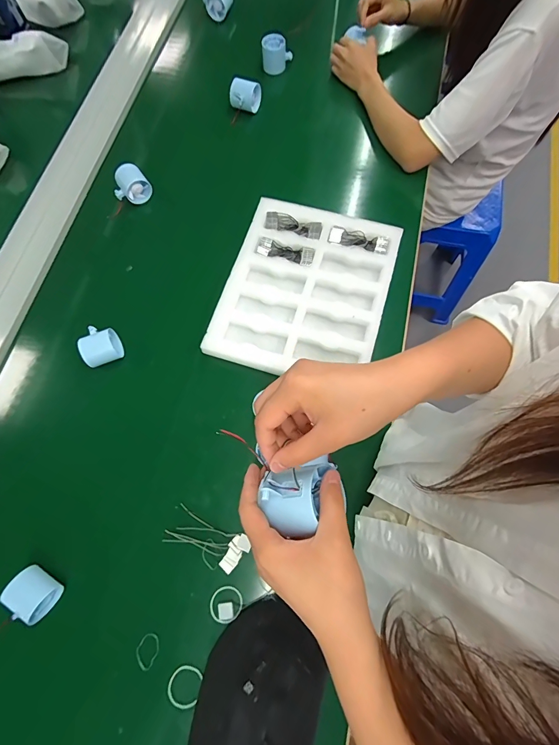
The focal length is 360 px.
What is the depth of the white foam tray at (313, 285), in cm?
63.4
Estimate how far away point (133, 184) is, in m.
0.71
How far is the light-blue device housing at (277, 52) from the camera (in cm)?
84.0
